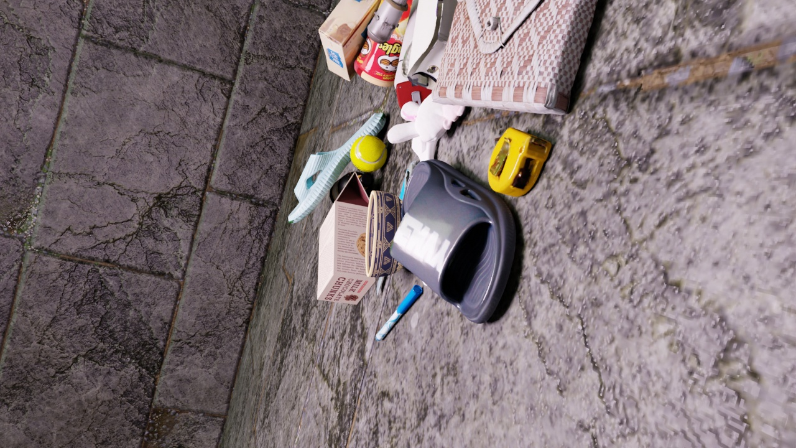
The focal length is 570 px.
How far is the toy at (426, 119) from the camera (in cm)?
73.5
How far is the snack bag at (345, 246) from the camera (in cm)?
97.5
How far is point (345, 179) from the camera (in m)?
1.05
